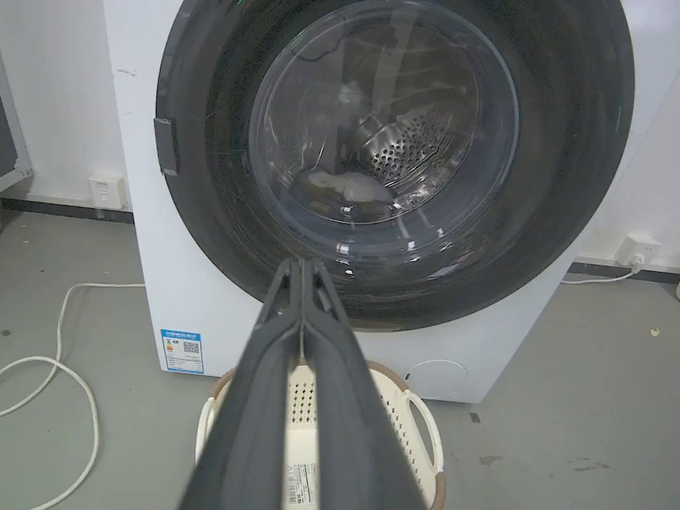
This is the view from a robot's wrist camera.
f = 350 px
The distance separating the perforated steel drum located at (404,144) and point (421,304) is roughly 21.3 cm.
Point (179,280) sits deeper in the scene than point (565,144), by 13.0 cm.
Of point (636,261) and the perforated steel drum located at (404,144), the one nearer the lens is the perforated steel drum located at (404,144).
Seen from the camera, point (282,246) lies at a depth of 46.3 cm.
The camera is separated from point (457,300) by 47.5 cm.
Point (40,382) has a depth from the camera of 59.2 cm.
